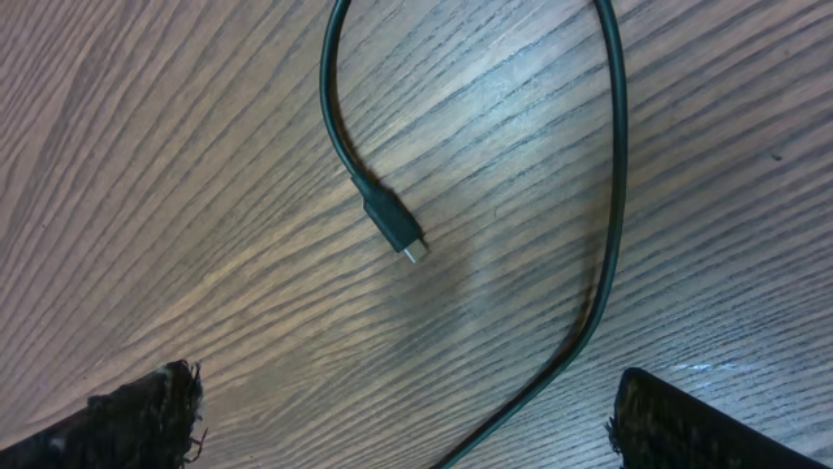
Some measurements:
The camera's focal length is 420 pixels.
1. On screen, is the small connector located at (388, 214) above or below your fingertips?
above
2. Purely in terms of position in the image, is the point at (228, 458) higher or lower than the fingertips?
lower
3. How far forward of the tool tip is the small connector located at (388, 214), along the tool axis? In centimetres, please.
8.2 centimeters
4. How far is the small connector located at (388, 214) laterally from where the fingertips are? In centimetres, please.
left: 1.0 centimeters
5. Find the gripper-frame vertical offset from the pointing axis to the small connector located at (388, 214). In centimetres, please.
up: 0.9 centimeters
